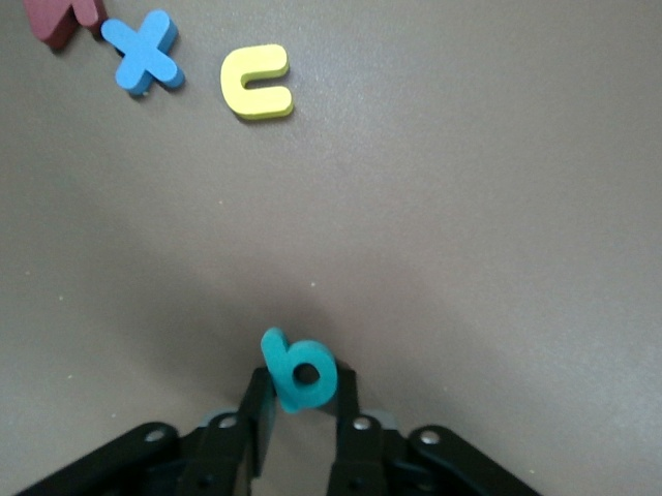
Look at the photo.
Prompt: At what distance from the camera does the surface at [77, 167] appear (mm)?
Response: 149 mm

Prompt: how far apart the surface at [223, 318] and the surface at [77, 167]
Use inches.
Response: 3.1 in

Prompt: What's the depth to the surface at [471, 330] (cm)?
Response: 15.4 cm

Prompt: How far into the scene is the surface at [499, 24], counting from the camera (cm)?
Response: 14.5 cm

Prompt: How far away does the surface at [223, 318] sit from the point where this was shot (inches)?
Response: 6.0 in

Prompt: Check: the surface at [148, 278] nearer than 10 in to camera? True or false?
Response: True

